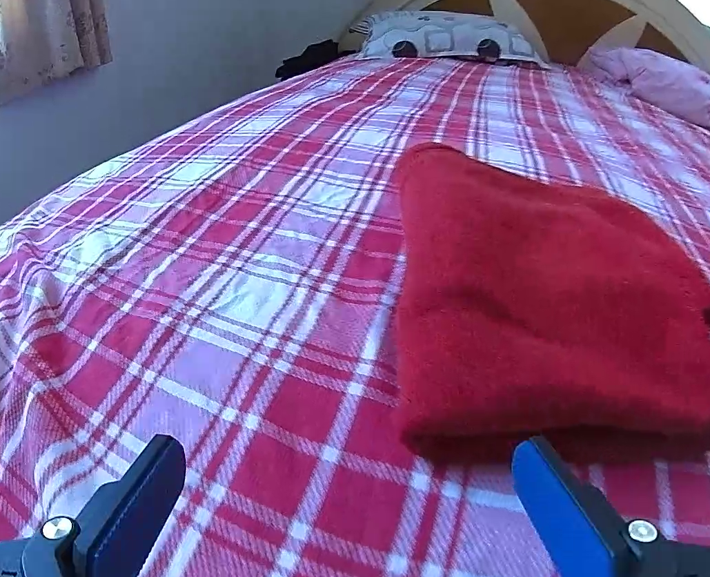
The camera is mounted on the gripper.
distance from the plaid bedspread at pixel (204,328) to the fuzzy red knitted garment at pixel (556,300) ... 19.6 centimeters
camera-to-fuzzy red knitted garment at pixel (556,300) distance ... 19.5 centimeters
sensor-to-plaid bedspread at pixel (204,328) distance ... 24.1 centimeters
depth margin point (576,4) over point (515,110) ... 54.6 centimeters
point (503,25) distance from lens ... 117.3 centimeters
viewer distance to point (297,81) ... 86.8 centimeters
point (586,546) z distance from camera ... 6.5 centimeters
